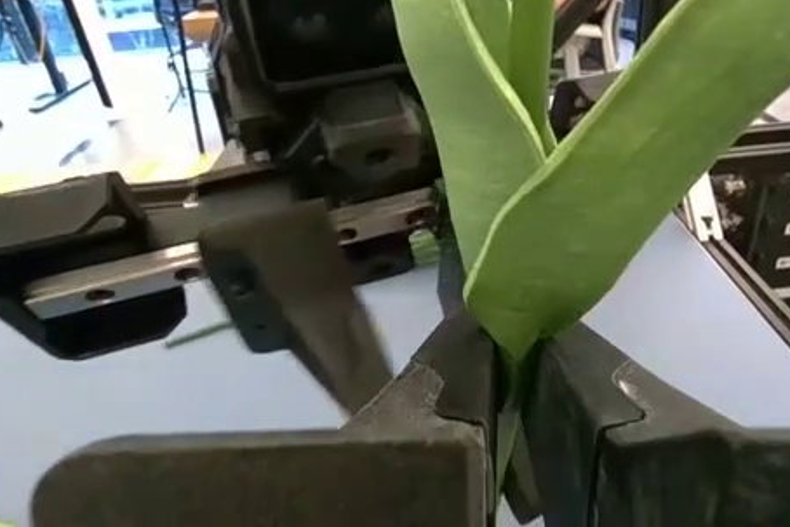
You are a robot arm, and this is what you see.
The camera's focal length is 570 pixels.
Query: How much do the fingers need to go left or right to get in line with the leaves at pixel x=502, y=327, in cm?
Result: 0.3 to the left
